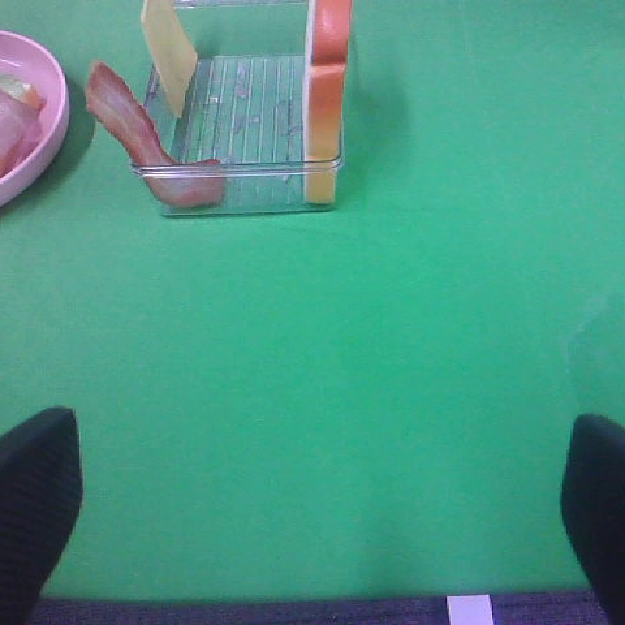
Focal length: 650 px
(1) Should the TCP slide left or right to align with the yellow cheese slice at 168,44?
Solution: left
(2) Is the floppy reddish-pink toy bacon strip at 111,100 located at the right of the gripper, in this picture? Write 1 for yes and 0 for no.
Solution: 0
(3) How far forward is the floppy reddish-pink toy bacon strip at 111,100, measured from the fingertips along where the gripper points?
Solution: 28.8 cm
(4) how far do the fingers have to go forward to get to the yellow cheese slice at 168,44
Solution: 39.6 cm
